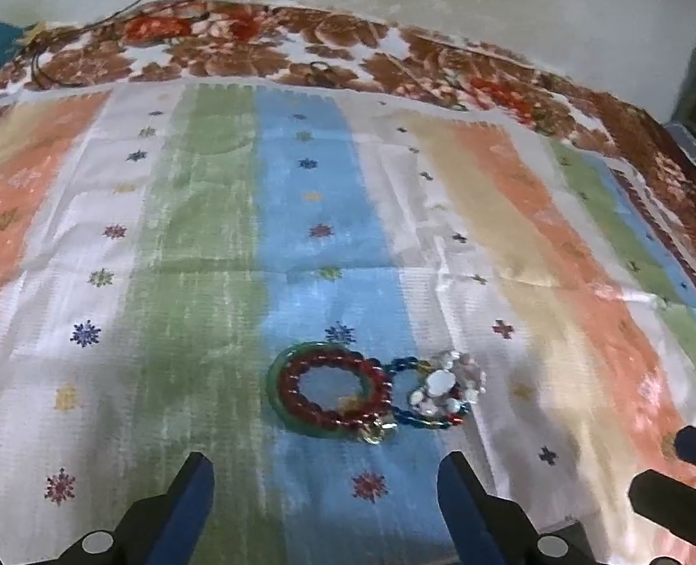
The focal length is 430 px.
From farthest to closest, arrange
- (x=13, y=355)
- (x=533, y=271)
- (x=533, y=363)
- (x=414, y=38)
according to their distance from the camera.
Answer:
1. (x=414, y=38)
2. (x=533, y=271)
3. (x=533, y=363)
4. (x=13, y=355)

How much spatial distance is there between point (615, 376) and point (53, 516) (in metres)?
0.47

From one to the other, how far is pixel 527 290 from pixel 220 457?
0.32m

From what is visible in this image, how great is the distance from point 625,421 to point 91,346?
452 mm

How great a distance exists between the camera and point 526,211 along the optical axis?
0.53 metres

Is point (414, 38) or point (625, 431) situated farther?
point (414, 38)

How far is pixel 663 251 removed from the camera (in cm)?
62.3

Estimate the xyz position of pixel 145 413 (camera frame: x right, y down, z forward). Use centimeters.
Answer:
(-12.6, 7.8, 23.6)

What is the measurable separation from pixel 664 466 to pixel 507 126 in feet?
2.05

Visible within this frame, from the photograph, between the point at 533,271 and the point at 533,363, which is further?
the point at 533,271

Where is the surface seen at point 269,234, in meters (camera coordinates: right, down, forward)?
(-0.070, -0.044, 0.380)

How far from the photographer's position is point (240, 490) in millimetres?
219

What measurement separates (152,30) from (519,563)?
3.055 ft

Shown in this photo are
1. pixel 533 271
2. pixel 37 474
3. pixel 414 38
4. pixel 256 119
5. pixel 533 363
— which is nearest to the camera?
pixel 37 474

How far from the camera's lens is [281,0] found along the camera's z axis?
2.509 ft

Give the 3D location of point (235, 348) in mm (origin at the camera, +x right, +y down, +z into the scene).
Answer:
(-79, 45, 292)

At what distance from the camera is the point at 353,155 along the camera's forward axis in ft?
1.66

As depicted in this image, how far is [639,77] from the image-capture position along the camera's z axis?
36.76 inches

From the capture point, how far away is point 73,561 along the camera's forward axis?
0.190 feet

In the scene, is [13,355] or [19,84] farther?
[19,84]

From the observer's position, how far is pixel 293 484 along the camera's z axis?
23.2 centimetres

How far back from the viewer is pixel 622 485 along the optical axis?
0.28m

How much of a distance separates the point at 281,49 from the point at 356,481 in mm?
752
